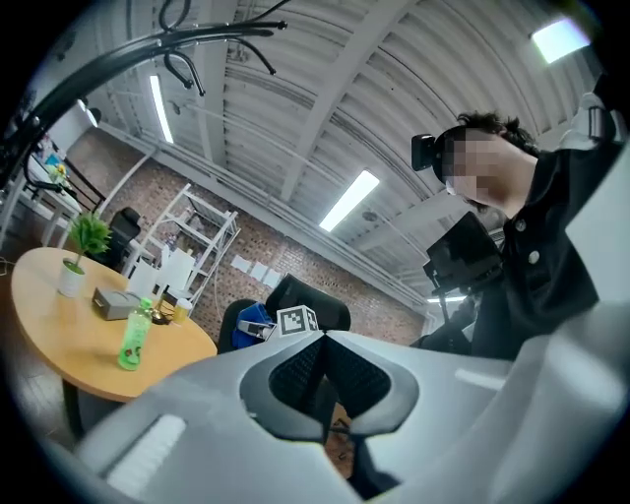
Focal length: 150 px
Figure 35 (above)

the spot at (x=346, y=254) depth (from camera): 2.92 meters
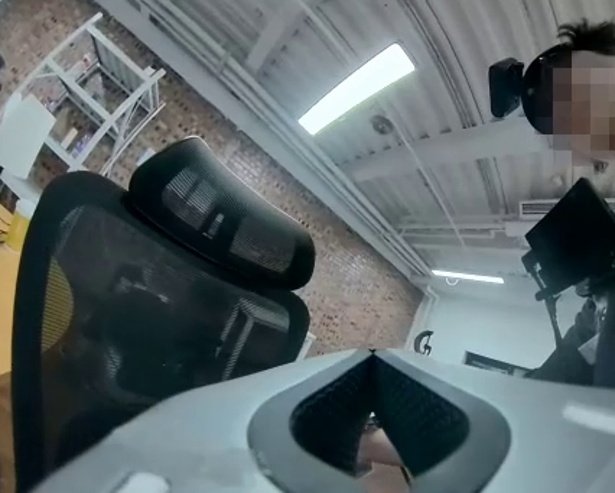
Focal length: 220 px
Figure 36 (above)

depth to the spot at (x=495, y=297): 2.93 meters
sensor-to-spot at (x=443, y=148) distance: 1.60 meters
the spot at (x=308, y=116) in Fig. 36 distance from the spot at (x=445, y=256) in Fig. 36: 3.35 meters
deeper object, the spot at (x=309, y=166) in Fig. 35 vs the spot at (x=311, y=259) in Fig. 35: the spot at (x=311, y=259) in Fig. 35
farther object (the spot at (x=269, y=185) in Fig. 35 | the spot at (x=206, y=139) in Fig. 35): the spot at (x=269, y=185) in Fig. 35
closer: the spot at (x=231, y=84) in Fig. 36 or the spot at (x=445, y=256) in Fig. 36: the spot at (x=231, y=84) in Fig. 36
